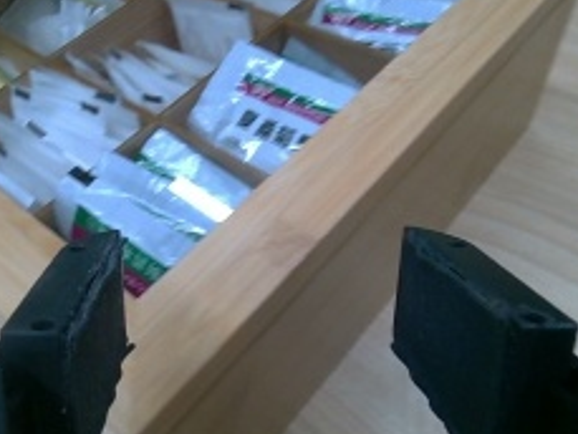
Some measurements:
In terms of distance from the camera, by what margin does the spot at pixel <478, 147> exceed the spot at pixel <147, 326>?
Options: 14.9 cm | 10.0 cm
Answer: 10.0 cm
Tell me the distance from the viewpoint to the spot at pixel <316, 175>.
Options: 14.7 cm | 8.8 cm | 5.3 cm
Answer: 14.7 cm
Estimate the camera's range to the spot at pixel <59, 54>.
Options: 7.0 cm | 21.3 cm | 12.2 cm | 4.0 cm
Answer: 21.3 cm
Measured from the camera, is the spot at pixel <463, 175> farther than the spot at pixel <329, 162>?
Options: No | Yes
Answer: Yes
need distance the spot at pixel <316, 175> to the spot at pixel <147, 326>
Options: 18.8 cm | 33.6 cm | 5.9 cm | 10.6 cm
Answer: 5.9 cm
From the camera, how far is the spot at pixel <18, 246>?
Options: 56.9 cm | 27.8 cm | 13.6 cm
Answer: 13.6 cm
